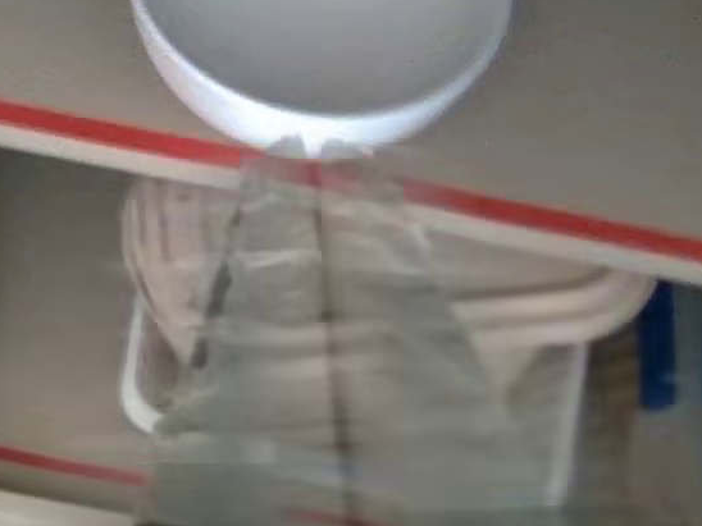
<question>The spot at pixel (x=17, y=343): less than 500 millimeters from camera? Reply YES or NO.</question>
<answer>NO</answer>
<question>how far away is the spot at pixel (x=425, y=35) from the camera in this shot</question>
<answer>Roughly 10.4 inches</answer>
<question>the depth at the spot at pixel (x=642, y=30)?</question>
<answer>Roughly 13.4 inches</answer>
